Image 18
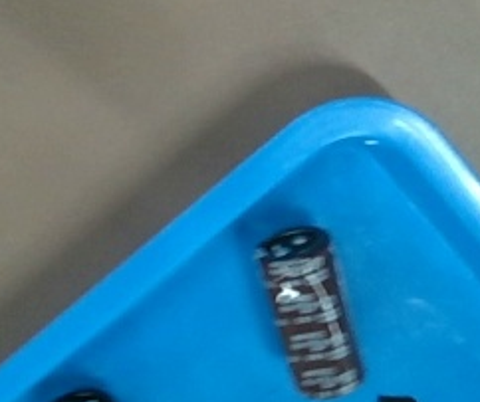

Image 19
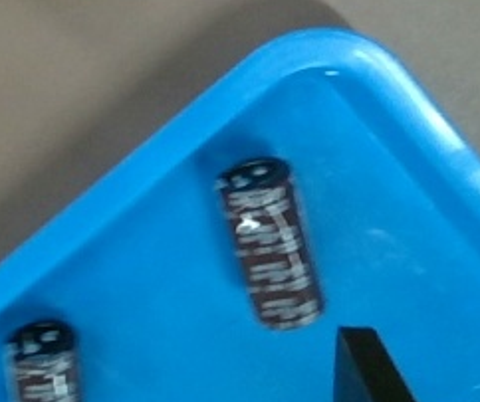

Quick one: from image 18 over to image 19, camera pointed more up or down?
down

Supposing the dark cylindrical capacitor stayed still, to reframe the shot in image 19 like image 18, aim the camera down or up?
up

